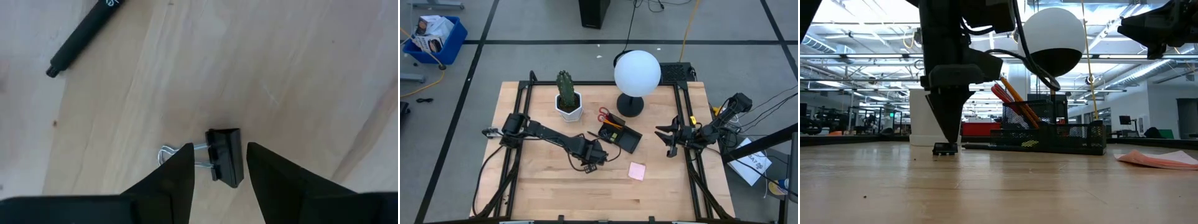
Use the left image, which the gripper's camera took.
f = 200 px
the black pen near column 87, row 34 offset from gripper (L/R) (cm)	left 8
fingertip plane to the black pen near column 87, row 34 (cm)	4
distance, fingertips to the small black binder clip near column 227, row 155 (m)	0.01
